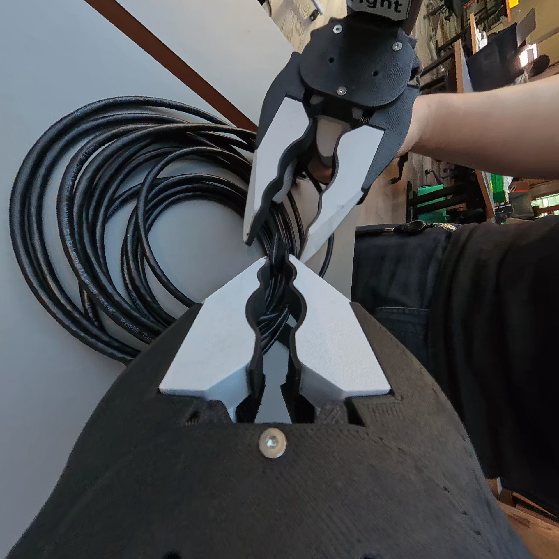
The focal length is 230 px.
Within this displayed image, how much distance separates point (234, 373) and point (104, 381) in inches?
5.13

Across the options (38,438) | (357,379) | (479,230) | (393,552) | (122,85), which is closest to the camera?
(393,552)

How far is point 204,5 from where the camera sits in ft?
0.74

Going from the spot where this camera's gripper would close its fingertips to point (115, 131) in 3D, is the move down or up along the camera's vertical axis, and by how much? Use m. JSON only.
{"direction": "up", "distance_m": 0.078}

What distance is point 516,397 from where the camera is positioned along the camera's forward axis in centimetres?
23.3

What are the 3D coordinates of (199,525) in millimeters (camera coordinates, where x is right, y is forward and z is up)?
(-14, 40, -42)

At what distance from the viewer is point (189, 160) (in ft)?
0.66

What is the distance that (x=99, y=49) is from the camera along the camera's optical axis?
0.16m

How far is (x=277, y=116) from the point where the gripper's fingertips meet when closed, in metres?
0.10

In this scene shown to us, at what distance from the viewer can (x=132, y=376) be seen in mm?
68

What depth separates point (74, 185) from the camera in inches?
5.13

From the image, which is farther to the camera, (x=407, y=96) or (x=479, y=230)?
(x=479, y=230)

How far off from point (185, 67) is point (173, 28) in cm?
3.0

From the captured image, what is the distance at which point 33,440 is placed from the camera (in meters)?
0.12

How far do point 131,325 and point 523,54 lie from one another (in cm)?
567.8

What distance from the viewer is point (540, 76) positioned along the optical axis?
3.77 metres

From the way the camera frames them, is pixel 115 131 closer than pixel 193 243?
Yes

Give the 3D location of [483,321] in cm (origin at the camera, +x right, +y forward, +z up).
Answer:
(22.4, 25.7, -4.6)

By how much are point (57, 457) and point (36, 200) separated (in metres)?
0.14

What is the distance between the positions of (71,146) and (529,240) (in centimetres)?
41.8

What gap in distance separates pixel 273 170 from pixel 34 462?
215mm

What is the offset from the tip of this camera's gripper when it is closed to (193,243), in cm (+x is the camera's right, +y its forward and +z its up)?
(-7.1, 4.3, 1.5)

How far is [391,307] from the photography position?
1.104 ft

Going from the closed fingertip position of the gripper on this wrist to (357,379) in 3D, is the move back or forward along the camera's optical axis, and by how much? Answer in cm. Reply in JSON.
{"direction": "back", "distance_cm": 8.6}

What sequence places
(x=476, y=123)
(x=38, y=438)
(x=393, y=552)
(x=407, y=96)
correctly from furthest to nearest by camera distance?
(x=476, y=123), (x=407, y=96), (x=38, y=438), (x=393, y=552)

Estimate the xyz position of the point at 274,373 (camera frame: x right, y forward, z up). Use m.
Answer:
(-0.005, 0.238, -0.095)

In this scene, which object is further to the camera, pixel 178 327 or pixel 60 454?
pixel 60 454
